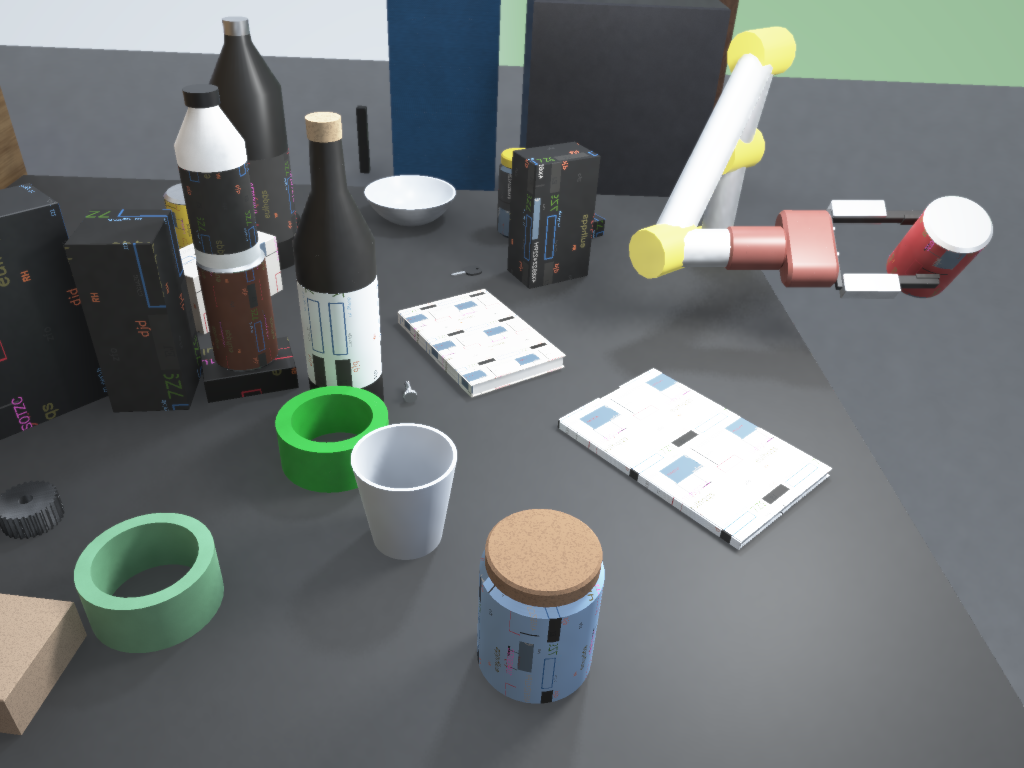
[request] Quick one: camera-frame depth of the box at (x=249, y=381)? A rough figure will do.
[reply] 85 cm.
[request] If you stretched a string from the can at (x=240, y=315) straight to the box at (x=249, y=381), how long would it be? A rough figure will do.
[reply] 8 cm.
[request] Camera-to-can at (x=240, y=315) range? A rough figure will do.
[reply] 81 cm.
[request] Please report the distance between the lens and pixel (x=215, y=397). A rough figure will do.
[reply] 85 cm.
